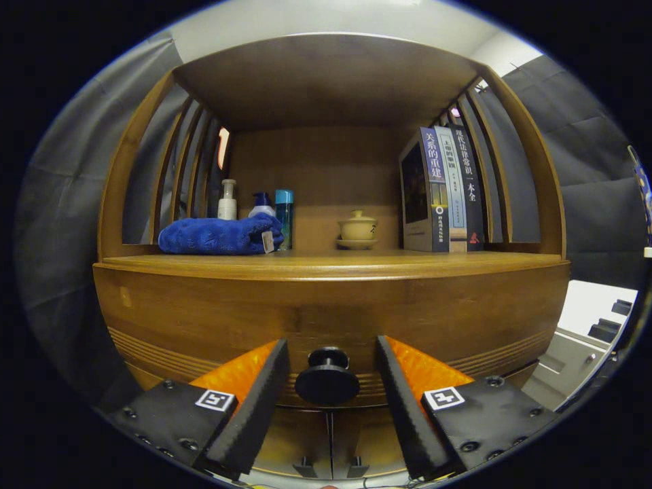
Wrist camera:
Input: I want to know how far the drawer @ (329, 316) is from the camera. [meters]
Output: ~0.147 meters.
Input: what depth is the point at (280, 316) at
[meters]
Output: ~0.148 meters.
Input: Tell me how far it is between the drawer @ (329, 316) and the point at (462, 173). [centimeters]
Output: ~36.4 centimeters.
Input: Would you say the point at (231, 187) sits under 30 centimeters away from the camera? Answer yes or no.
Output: No.
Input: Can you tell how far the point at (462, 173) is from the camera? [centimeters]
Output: ~32.6 centimeters.
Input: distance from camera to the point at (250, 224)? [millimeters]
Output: ~336 millimeters.
